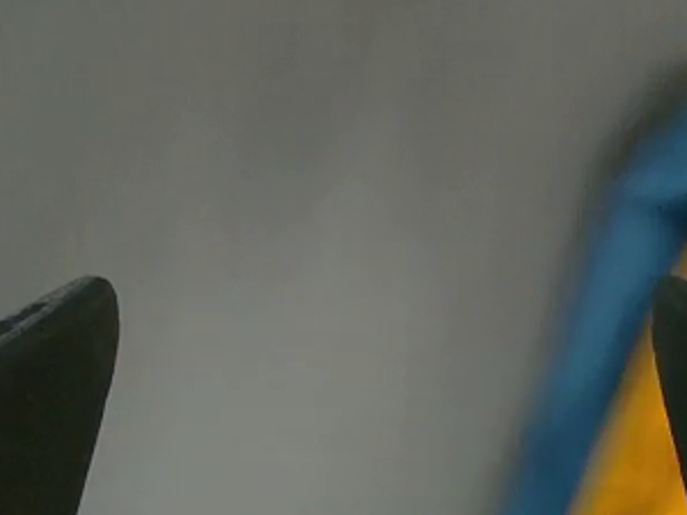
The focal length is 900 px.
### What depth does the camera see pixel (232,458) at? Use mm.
279 millimetres

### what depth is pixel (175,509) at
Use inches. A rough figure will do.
11 inches

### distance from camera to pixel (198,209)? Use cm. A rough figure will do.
26 centimetres

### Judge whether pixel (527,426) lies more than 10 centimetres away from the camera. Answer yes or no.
yes

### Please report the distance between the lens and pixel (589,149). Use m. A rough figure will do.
0.27 metres

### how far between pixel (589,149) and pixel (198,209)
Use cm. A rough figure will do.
12 centimetres

